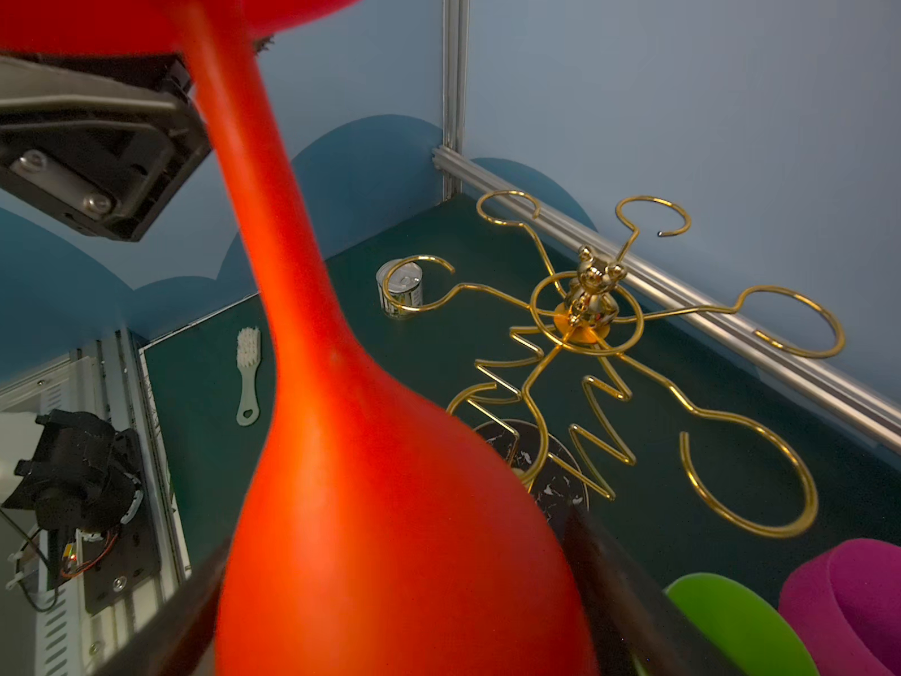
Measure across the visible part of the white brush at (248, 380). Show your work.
Real span ≈ 15.6 cm
Edges: (248, 328), (248, 425)
Span in pixels = 425 - 328 = 97 px
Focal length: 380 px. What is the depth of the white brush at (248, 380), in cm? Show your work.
Distance from the camera = focal length · real span / span in pixels = 380 · 15.6 / 97 = 61.1 cm
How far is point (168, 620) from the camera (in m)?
0.063
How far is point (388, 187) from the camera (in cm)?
82.0
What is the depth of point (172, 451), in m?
0.523
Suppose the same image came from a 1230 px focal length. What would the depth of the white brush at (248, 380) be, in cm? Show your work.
Distance from the camera = focal length · real span / span in pixels = 1230 · 15.6 / 97 = 197.8 cm
